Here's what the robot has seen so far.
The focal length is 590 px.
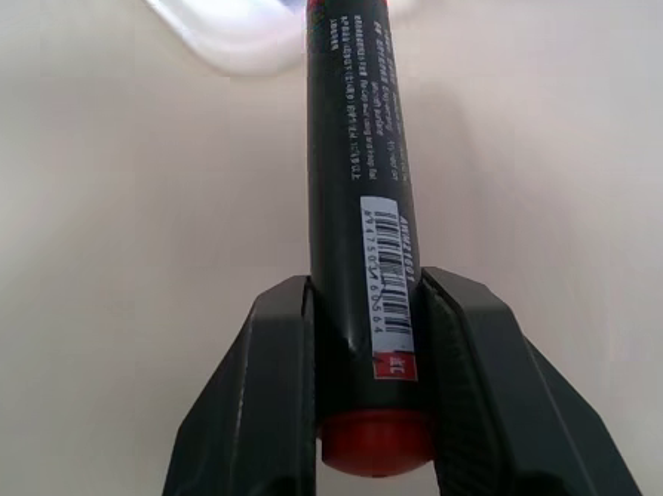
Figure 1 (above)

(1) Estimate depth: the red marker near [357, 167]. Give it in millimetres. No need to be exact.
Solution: 95
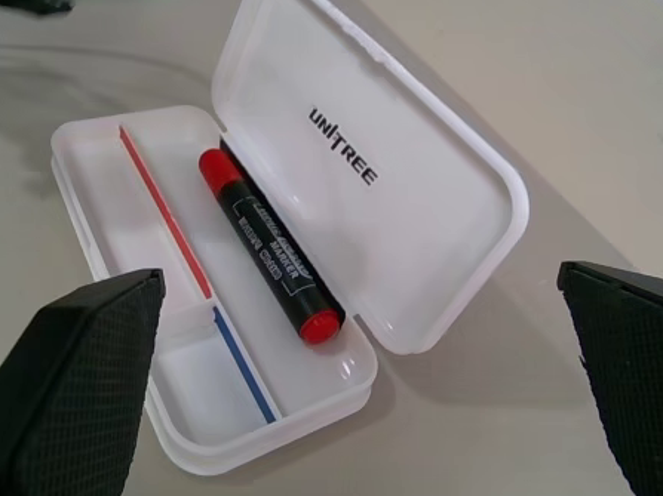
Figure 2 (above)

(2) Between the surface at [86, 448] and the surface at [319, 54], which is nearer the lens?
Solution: surface at [86, 448]
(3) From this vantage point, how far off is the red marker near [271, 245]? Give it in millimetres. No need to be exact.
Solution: 269
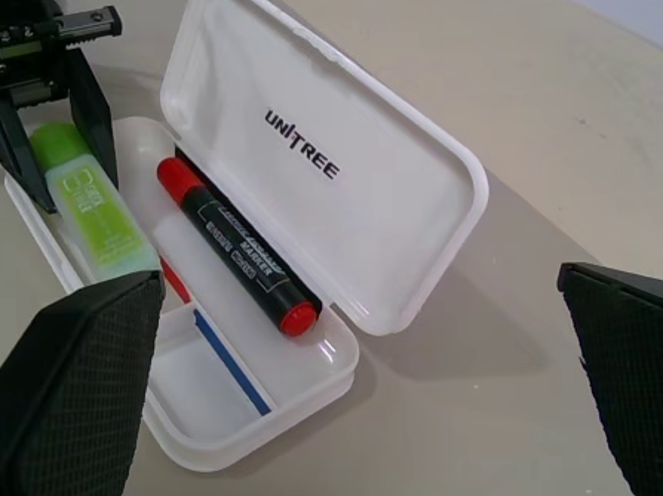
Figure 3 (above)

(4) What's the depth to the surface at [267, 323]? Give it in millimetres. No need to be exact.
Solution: 273
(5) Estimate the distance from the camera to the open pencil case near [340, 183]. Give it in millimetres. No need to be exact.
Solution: 269
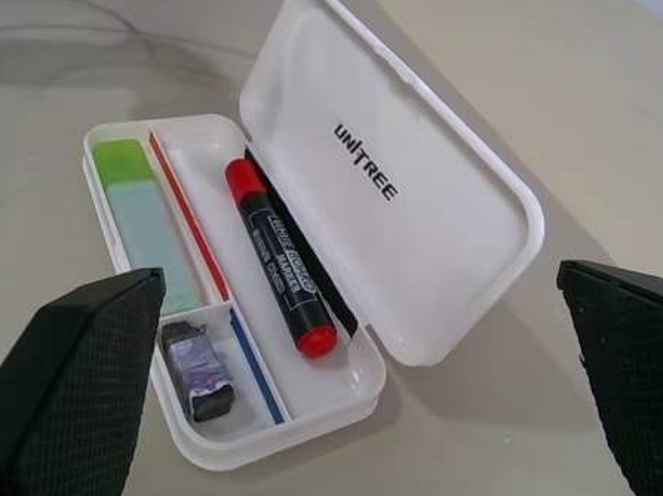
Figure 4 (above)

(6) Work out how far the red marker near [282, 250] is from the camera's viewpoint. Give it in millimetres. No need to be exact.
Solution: 277
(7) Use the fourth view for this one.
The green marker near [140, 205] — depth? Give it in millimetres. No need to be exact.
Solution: 293
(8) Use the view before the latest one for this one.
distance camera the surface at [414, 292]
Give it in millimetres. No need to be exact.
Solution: 248
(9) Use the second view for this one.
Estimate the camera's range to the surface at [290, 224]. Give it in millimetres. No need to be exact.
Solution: 289
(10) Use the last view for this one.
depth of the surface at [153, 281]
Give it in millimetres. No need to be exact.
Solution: 98
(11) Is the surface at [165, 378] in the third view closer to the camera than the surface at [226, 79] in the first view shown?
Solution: No.
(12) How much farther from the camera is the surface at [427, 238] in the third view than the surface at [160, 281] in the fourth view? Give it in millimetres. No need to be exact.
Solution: 139
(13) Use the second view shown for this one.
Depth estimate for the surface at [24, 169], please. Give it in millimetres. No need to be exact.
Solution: 311
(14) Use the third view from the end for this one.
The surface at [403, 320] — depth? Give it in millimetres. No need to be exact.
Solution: 241
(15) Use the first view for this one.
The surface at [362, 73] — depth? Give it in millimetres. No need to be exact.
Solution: 106
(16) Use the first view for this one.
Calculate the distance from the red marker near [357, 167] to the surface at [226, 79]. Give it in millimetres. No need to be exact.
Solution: 108
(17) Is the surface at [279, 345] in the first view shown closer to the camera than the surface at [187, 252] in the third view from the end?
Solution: Yes.
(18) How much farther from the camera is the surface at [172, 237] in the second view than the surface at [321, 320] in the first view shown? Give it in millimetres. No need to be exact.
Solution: 210
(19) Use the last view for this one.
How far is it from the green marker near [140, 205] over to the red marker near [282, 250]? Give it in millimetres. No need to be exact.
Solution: 78
